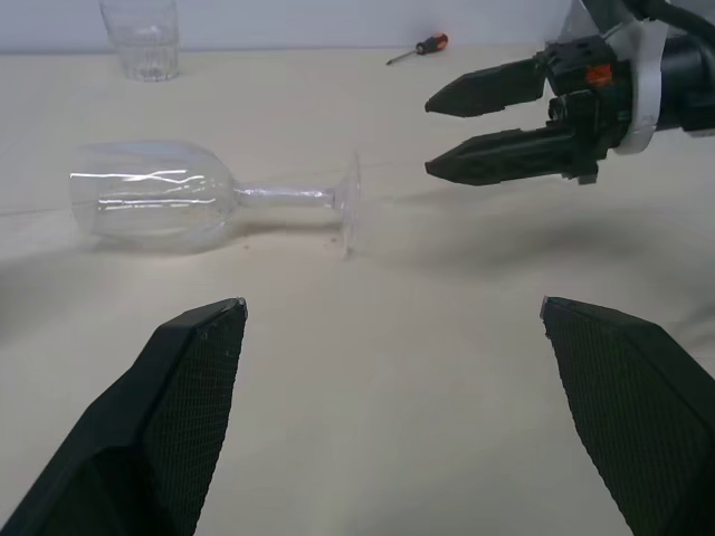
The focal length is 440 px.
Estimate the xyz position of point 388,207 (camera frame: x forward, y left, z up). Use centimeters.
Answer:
(37.3, -2.3, 5.3)

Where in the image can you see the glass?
[156, 206]

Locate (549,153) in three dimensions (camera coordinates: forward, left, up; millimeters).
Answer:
(240, -103, 64)

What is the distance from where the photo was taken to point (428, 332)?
0.273 m

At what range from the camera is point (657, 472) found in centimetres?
6.6

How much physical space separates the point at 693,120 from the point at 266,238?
27.1cm

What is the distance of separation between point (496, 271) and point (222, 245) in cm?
20.0

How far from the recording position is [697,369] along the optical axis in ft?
0.214

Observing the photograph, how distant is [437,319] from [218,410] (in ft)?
0.697

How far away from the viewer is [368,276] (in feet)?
1.011

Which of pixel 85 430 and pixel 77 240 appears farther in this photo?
pixel 77 240

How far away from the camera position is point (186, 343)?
0.237 feet

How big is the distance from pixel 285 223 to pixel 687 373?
0.301 metres

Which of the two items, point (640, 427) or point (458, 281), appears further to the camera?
point (458, 281)

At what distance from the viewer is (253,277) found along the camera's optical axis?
0.971 ft

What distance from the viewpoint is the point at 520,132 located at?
243 millimetres

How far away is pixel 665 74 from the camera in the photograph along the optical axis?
0.733ft

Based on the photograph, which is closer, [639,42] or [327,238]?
[639,42]
